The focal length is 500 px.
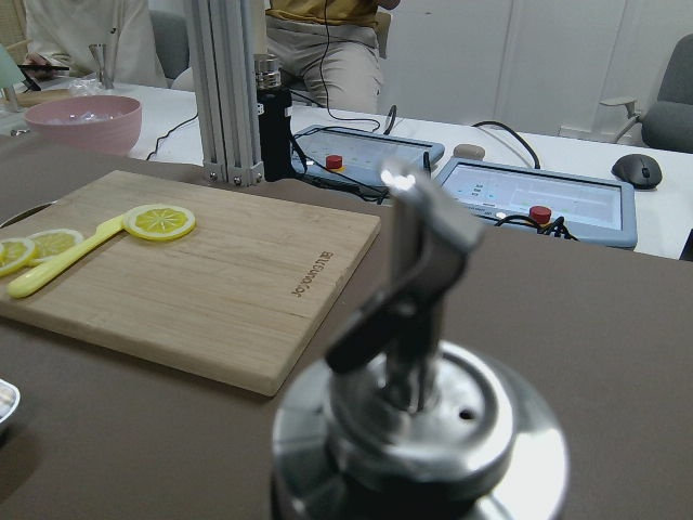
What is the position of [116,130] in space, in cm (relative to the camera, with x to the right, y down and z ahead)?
(-40.4, -22.3, 87.3)

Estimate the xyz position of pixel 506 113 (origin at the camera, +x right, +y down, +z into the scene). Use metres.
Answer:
(0.729, -0.669, 2.305)

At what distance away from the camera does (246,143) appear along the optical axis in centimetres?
56.4

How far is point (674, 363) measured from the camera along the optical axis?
1.157 feet

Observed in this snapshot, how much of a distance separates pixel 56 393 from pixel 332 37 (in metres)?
1.430

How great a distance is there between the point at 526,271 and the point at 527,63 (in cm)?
201.3

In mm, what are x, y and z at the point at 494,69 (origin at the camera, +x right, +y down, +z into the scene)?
(651, -838, 2224)

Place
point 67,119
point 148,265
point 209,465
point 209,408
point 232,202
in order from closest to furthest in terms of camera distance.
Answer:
1. point 209,465
2. point 209,408
3. point 148,265
4. point 232,202
5. point 67,119

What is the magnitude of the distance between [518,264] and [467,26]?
201.7 centimetres

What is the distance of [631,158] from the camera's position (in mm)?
907

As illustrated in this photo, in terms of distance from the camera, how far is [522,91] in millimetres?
2231

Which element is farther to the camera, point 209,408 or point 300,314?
point 300,314

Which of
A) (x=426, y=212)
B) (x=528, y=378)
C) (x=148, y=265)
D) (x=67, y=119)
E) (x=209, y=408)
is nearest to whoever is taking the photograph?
(x=426, y=212)

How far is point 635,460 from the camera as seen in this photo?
28.5cm

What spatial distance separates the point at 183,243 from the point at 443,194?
0.342 m

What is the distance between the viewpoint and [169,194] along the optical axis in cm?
53.9

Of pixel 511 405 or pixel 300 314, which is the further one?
pixel 300 314

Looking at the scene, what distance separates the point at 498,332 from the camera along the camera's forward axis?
1.243ft

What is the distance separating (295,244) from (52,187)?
1.085 feet

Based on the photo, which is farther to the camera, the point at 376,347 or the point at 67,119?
the point at 67,119

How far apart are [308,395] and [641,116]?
7.107 ft

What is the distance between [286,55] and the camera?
1581 mm

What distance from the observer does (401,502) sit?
16.4 cm
